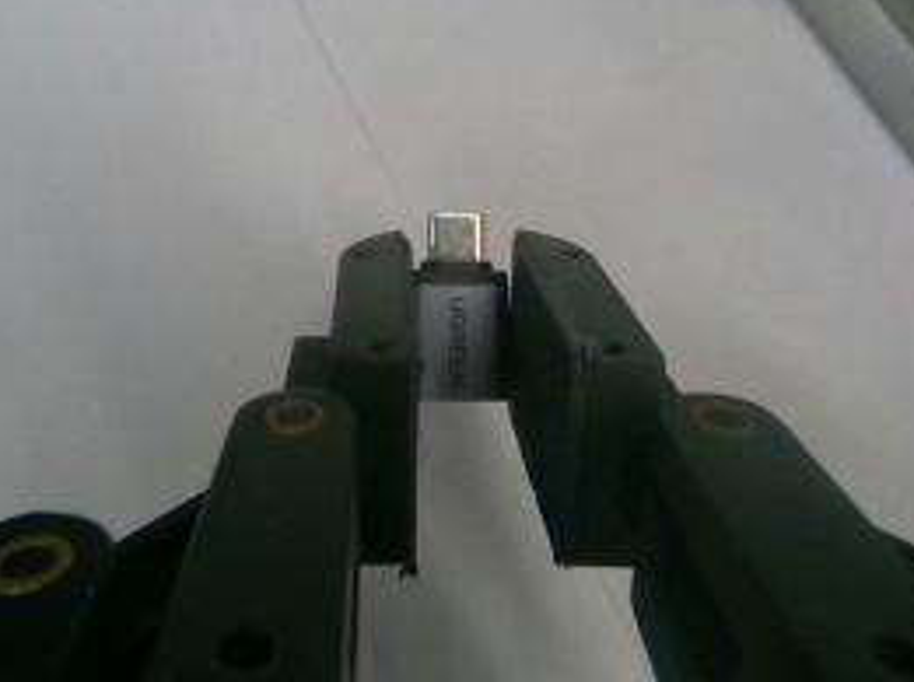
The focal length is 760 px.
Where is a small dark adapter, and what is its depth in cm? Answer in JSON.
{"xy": [460, 285], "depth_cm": 9.3}
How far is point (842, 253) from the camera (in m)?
0.143
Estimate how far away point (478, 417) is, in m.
0.143
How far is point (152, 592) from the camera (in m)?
0.063
